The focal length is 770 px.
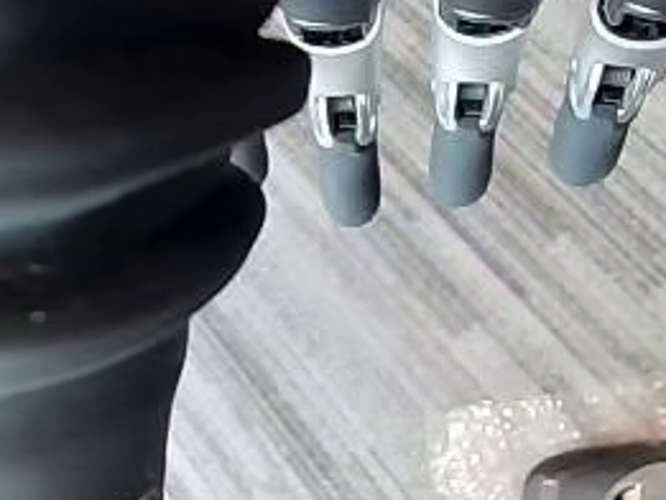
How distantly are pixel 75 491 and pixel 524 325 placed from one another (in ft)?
1.670

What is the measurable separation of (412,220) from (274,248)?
122 millimetres

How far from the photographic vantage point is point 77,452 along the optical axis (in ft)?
0.213

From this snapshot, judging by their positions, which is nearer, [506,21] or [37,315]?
[37,315]

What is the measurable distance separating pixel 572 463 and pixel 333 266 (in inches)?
9.10

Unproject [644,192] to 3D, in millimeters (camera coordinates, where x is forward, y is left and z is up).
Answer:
(518, -216, 39)

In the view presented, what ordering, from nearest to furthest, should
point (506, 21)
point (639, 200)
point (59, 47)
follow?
point (59, 47) < point (506, 21) < point (639, 200)

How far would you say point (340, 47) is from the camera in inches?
5.89

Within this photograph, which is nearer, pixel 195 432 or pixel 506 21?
pixel 506 21

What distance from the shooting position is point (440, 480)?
0.566 metres

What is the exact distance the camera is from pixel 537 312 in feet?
1.784

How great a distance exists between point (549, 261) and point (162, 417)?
49.9cm

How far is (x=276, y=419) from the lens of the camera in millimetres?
626

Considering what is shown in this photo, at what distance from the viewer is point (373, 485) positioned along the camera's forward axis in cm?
58.7

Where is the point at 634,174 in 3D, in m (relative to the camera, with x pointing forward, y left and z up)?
(0.521, -0.210, 0.052)

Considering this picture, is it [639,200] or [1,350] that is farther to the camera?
[639,200]

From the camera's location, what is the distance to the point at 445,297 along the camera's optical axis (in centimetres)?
57.4

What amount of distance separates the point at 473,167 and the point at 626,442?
1.277ft

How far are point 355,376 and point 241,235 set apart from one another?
1.774 ft

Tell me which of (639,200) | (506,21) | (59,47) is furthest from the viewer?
(639,200)

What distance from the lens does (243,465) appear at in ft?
2.087

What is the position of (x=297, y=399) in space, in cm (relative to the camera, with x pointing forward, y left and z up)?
(61.9, 2.7, -12.0)

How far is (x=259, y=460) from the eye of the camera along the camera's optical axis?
631 millimetres
